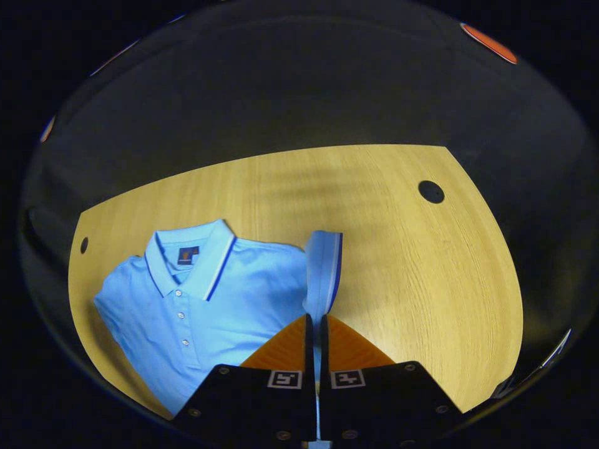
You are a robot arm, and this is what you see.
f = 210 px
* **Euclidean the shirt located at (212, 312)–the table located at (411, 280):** 26.9 centimeters
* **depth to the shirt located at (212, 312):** 21.8 centimeters
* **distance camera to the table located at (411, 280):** 23.0 centimeters
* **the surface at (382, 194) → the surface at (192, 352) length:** 38.7 centimeters
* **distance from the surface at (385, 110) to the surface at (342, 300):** 33.0 centimeters
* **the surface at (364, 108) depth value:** 25.1 centimeters
